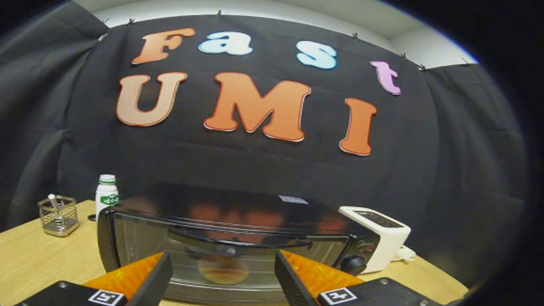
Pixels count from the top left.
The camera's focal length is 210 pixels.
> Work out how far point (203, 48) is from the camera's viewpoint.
About 0.752 meters from the camera.
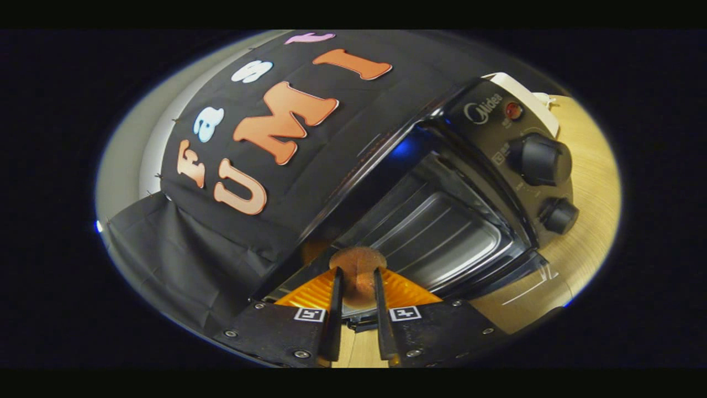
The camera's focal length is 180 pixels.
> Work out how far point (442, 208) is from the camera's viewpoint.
About 0.202 meters from the camera.
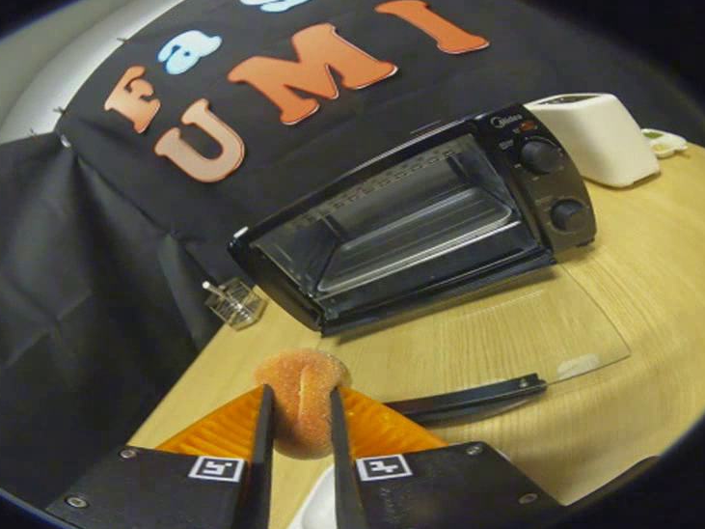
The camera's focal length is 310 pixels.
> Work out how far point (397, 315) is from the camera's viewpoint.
About 0.339 meters from the camera.
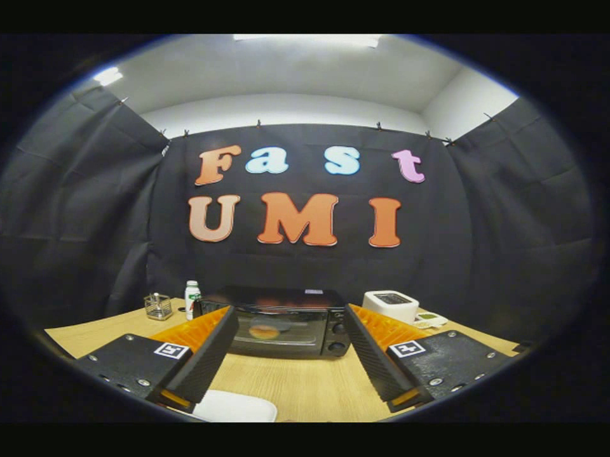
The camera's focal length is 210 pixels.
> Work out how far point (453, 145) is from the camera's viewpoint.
About 1.017 meters from the camera.
